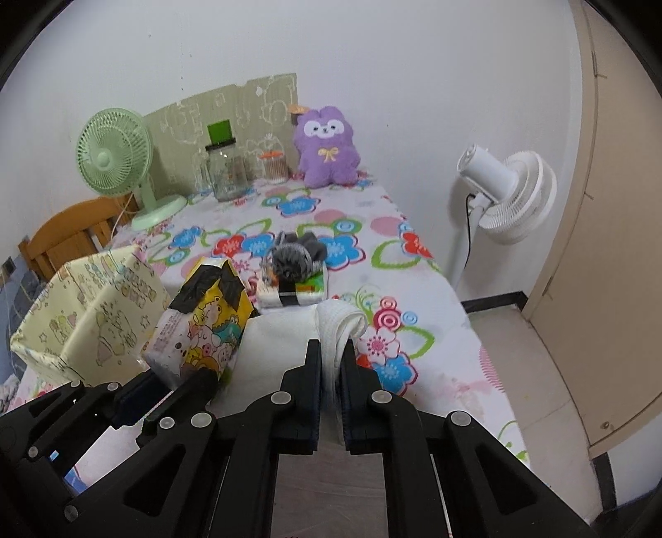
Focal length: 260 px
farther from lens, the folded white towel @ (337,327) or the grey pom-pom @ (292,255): The grey pom-pom.
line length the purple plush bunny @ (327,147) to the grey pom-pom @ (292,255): 36.7 cm.
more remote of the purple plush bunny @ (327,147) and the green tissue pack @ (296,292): The purple plush bunny.
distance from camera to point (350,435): 6.6 cm.
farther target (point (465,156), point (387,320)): Point (465,156).
